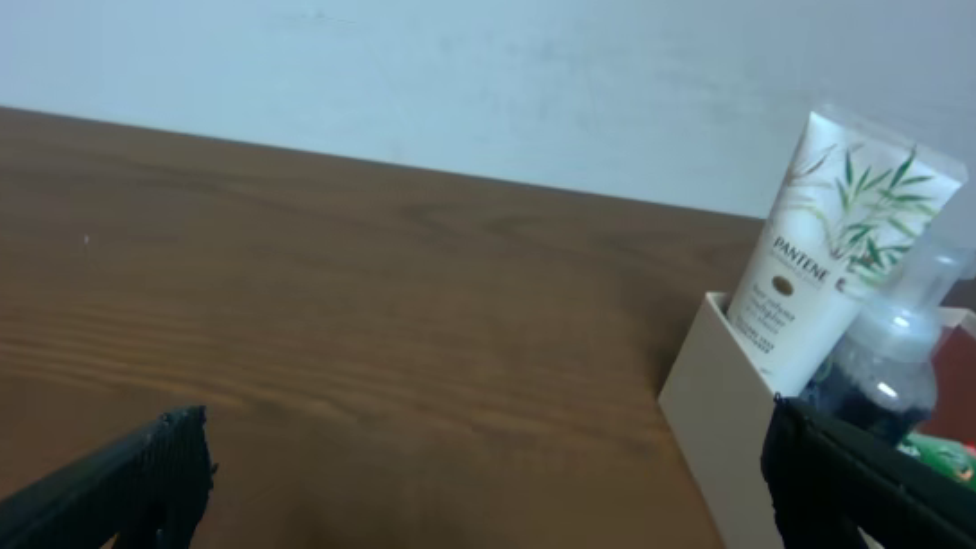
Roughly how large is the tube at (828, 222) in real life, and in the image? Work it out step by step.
Actual size ~ 12.5 cm
Edges: (737, 339), (898, 134)
Apparent size = sqrt((898 - 737)**2 + (339 - 134)**2) = 261 px
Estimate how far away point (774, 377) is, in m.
0.302
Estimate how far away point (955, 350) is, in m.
0.375
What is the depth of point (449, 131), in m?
0.616
